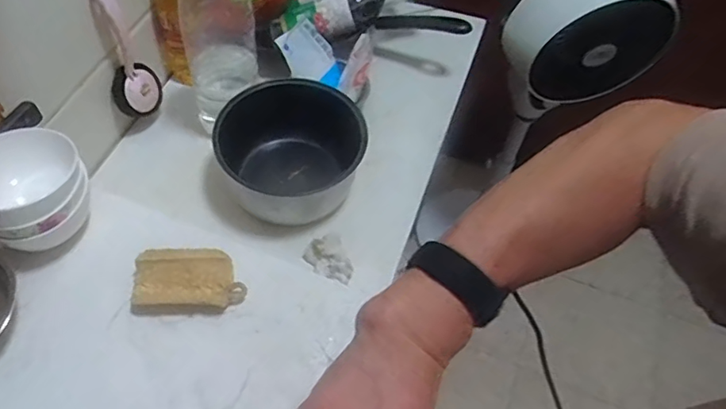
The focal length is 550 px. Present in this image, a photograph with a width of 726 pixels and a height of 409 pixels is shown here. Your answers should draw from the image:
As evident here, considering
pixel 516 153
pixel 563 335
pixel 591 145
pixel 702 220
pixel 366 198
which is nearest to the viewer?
pixel 702 220

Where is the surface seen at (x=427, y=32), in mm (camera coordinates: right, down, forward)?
(104, -298, 971)

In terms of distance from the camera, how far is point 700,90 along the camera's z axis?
1.316m

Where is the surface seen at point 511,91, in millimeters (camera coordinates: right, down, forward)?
(304, -242, 1240)

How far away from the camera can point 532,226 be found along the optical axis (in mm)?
367

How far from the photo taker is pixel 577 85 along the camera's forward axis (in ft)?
3.625

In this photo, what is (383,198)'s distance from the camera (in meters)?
0.830

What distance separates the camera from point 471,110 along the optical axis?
4.423 feet

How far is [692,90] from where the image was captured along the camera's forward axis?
4.317 ft

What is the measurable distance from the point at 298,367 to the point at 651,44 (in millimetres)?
869

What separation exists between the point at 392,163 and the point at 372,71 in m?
0.178

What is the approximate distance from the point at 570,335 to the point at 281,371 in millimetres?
1204

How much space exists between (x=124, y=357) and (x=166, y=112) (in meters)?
0.488

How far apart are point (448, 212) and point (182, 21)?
1.168 metres

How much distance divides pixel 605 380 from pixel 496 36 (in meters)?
0.946

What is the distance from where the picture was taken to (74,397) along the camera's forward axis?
472 millimetres

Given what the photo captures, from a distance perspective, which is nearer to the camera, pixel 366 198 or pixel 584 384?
pixel 366 198

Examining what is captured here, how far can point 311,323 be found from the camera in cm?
55.0

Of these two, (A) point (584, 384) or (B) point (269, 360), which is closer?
(B) point (269, 360)

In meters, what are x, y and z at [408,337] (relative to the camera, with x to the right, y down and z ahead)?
(0.026, 0.083, 0.360)

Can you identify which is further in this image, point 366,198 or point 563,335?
point 563,335

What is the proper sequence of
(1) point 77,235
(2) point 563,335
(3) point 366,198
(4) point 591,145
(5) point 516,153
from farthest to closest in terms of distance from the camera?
(2) point 563,335 → (5) point 516,153 → (3) point 366,198 → (1) point 77,235 → (4) point 591,145

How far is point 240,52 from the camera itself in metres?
0.799
